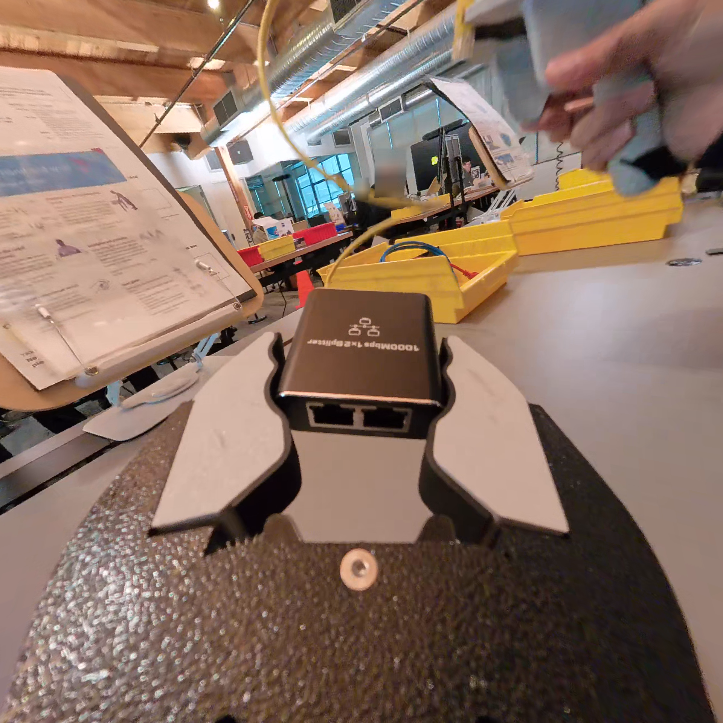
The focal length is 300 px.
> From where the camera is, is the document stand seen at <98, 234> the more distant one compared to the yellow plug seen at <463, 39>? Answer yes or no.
Yes
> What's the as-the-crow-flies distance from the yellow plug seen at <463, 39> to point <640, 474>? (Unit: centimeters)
29.3 cm
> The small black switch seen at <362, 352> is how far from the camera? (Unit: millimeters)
106 mm
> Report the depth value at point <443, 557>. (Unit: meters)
0.051 m
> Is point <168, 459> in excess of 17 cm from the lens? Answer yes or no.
No
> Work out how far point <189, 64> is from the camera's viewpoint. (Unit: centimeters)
447.2 cm
